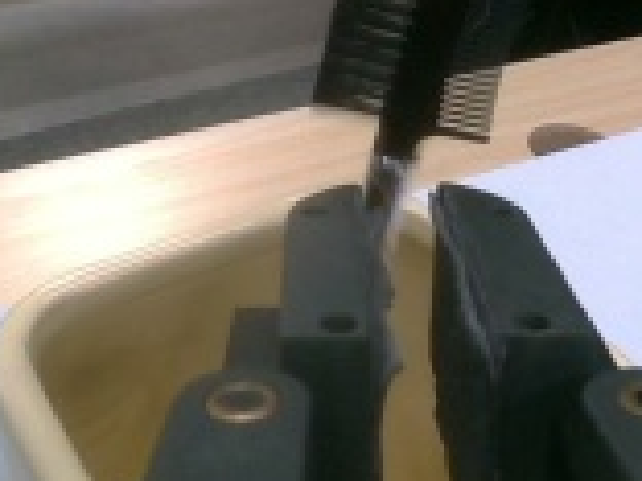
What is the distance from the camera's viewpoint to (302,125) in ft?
1.390

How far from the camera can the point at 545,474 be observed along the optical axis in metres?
0.078

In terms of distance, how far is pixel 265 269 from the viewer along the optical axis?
0.151 metres

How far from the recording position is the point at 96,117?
1645 mm

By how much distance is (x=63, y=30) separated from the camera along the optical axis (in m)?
1.549

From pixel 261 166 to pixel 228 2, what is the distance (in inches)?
55.28

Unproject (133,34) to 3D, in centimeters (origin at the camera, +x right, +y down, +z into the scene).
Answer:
(-34.9, -38.4, 164.6)

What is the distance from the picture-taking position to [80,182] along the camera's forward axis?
1.201 feet

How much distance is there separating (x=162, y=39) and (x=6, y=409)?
1.644m

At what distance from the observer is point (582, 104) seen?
1.557 feet

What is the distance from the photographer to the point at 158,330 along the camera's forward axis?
14.6 centimetres

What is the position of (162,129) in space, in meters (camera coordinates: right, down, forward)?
(-0.291, -0.205, 1.635)

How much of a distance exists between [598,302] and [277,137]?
0.167m
